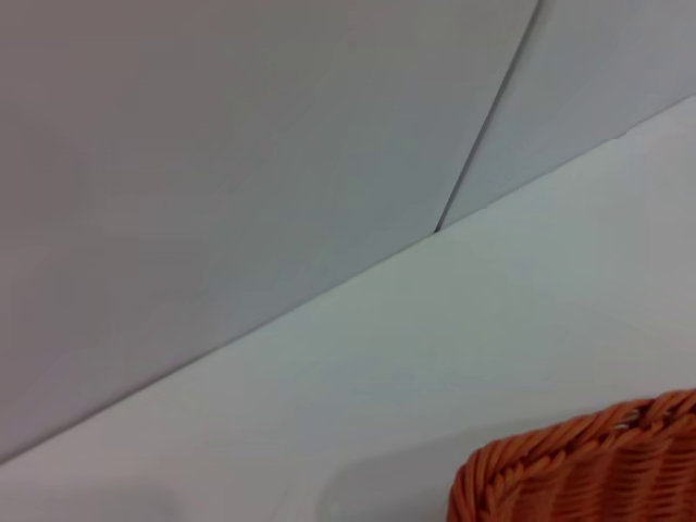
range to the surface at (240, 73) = 0.200 m.
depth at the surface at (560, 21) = 0.312 m.
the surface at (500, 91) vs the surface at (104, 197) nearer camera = The surface at (104, 197).
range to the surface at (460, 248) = 0.408 m.
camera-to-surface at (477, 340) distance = 0.362 m.
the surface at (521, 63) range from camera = 0.317 m.
